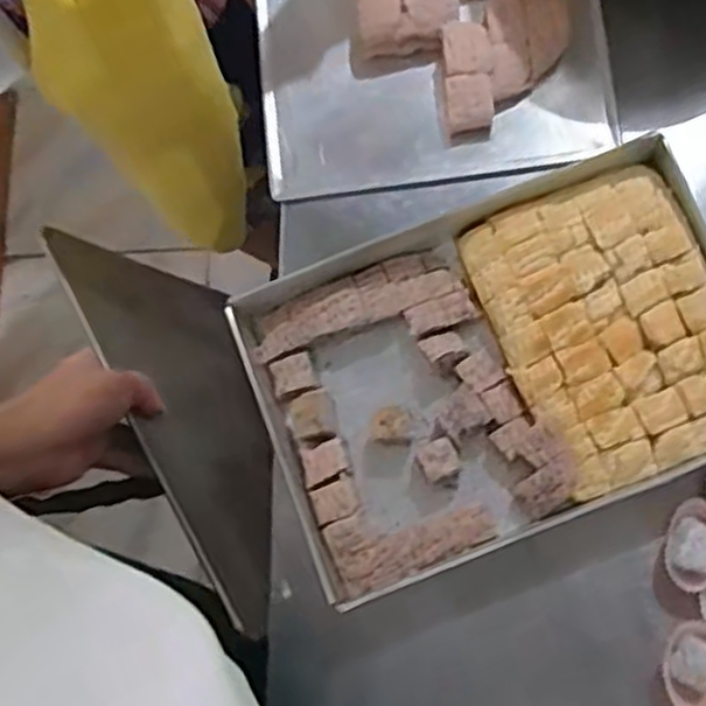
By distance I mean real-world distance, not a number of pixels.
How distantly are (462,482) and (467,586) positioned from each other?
7.6 cm

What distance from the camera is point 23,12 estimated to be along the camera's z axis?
24.39 inches

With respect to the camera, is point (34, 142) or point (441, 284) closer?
point (441, 284)

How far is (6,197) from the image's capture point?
1504 mm

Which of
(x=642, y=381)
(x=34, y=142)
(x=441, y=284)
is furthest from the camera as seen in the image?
(x=34, y=142)

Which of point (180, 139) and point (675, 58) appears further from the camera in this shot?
point (180, 139)

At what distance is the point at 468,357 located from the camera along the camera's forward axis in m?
0.541

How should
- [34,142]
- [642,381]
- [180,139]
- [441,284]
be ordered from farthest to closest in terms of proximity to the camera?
[34,142], [180,139], [441,284], [642,381]

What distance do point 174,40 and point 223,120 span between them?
0.258ft

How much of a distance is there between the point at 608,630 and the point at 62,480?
36.0 centimetres

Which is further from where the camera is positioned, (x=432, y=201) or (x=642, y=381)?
(x=432, y=201)

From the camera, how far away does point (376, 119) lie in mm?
611

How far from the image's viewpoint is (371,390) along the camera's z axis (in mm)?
575

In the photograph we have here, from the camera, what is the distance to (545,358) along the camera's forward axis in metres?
0.518

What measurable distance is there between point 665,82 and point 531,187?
0.180 metres

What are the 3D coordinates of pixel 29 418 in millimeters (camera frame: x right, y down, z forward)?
(-183, 39, 525)

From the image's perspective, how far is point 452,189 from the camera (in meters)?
0.585

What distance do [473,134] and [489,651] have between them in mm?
360

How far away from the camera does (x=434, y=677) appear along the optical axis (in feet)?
1.790

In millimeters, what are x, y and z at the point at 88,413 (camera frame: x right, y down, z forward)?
(-158, 39, 550)

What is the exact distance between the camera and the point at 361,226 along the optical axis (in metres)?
0.599

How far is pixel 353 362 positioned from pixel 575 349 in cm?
15.7

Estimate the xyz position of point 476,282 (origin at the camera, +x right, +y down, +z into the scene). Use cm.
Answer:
(8.6, -4.7, 54.6)
